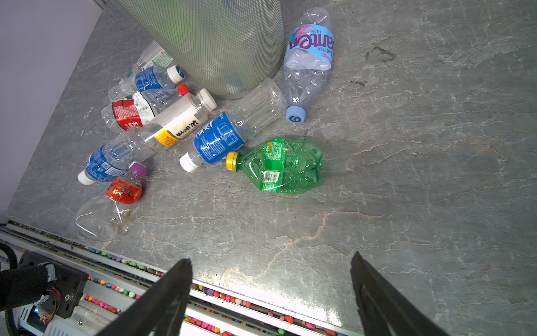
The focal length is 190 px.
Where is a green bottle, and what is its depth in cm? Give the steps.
Pixel: (280, 166)
Edges: (226, 161), (320, 168)
Apparent size = √((320 − 226)² + (168 − 161)²) = 94 px
Real size ≈ 14.7 cm
Distance = focal length × real size ÷ apparent size = 190 × 14.7 ÷ 94 = 29.7 cm
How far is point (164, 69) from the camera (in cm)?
41.4
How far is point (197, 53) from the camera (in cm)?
28.6
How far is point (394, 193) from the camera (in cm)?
27.6
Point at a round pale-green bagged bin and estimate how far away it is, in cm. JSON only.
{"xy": [222, 39], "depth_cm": 26.8}
